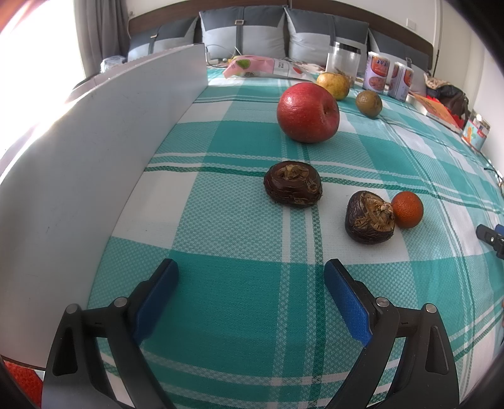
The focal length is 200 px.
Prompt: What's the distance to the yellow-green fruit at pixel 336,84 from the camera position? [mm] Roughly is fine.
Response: 269 mm

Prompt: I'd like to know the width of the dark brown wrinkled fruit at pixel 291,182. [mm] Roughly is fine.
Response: 43 mm

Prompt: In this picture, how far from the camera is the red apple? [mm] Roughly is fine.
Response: 159 mm

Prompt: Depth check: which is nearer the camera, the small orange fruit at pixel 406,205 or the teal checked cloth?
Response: the teal checked cloth

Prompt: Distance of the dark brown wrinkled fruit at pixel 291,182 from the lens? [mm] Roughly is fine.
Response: 134 mm

